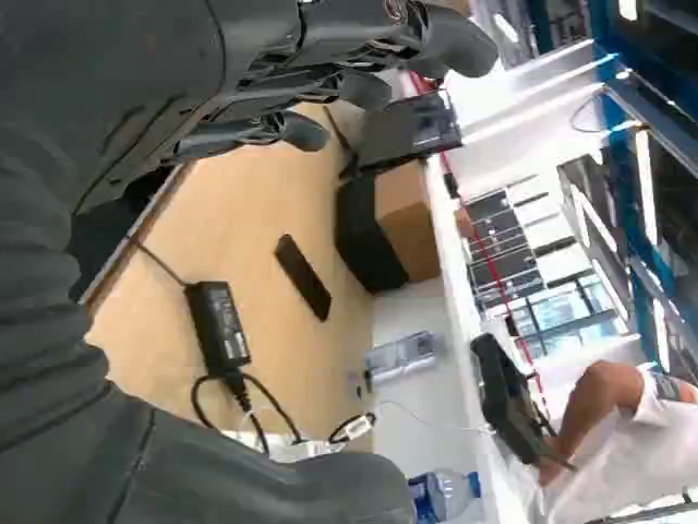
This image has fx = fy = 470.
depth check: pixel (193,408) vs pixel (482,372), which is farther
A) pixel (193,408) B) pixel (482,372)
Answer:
B)
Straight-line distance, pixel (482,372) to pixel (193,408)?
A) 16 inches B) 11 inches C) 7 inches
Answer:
A)
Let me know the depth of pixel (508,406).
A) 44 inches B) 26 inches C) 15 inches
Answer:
B)
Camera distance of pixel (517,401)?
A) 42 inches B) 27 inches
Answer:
B)
